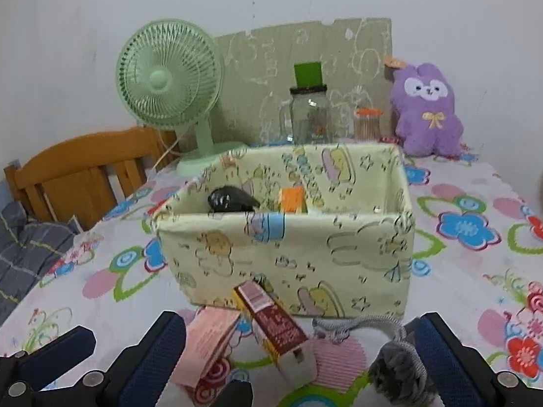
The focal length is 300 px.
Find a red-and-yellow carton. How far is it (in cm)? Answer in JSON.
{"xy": [275, 329], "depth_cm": 17.4}
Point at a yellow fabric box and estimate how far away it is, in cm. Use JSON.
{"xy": [302, 249], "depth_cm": 20.2}
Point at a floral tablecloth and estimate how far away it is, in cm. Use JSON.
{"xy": [464, 233], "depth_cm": 31.2}
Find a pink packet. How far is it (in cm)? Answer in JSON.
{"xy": [208, 340], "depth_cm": 21.8}
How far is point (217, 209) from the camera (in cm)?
26.8
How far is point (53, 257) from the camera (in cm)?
71.5
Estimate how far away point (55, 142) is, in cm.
77.0
